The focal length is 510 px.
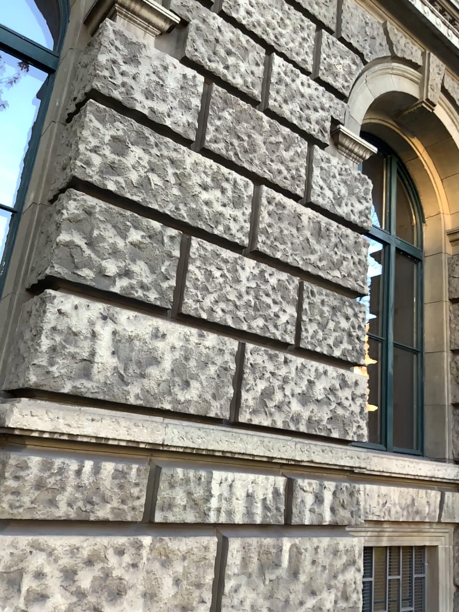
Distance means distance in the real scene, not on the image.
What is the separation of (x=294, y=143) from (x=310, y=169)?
21 cm

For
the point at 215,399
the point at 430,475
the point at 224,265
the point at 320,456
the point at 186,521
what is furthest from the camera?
the point at 430,475

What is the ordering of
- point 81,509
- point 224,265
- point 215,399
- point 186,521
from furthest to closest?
point 224,265 → point 215,399 → point 186,521 → point 81,509

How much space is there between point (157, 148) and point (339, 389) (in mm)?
1869

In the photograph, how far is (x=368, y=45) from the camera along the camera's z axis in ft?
14.3

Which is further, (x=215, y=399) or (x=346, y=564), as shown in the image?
(x=346, y=564)

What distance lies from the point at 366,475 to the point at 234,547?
1258 mm

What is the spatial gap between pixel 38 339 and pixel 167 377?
0.65 m

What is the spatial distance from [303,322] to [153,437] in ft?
4.14

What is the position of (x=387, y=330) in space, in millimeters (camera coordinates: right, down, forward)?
(1514, 290, 4863)

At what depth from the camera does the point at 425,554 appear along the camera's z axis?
4.16 m

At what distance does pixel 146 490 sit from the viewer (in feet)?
7.81

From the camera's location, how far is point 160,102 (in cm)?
284

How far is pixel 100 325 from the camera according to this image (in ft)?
7.81

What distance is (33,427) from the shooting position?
2.13 m

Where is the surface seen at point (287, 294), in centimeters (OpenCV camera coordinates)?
(36, -3, 318)

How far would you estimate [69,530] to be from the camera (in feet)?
7.07

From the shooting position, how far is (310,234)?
134 inches

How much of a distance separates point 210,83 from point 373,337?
269 cm

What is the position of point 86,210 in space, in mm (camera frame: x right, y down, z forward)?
(-695, -434, 2486)

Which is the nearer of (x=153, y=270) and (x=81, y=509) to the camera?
(x=81, y=509)

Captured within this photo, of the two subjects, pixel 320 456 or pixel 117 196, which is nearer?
pixel 117 196

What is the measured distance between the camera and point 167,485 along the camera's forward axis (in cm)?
244
